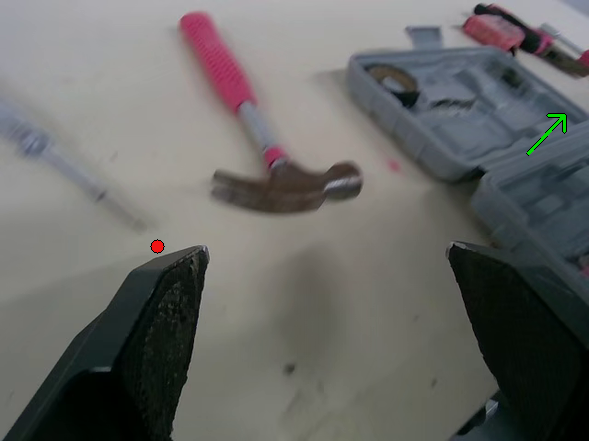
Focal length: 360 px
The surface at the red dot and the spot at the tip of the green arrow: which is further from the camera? the spot at the tip of the green arrow
